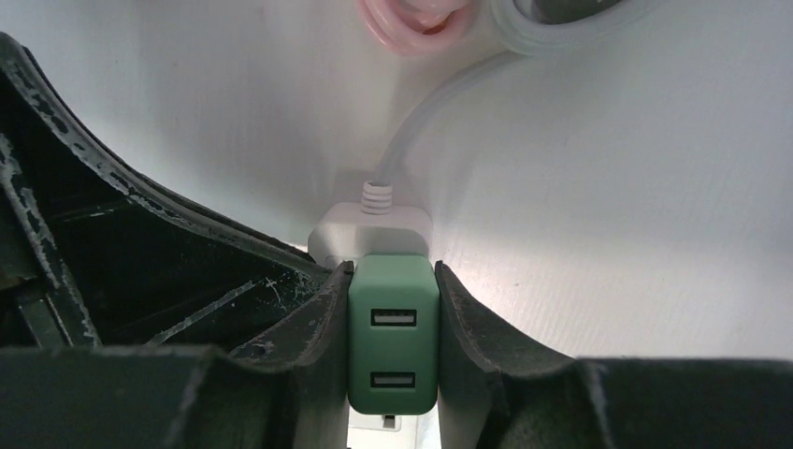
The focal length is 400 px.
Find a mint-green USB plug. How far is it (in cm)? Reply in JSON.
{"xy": [395, 295], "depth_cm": 11.3}
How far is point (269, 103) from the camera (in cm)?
16.6
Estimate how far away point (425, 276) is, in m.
0.120
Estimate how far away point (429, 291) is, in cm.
11.4
